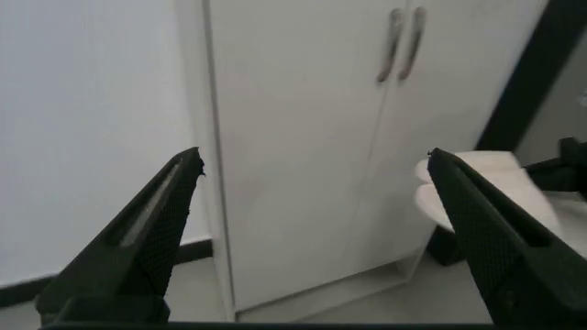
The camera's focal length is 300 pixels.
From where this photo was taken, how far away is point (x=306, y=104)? 12.3 in
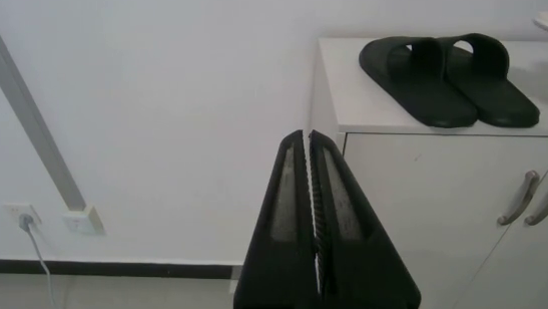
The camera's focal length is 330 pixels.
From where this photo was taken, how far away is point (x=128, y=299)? 30.7 in
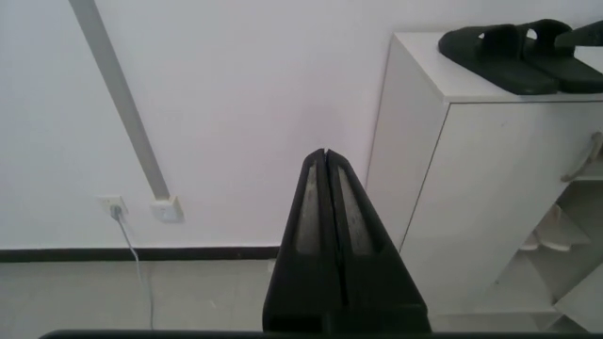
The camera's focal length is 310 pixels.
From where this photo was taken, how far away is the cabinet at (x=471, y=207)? 16.6 in
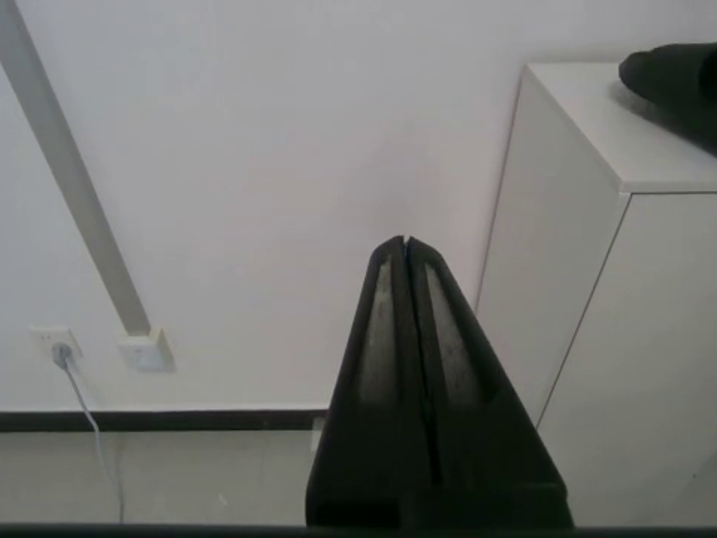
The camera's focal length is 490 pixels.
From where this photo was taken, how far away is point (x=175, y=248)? 23.1 in
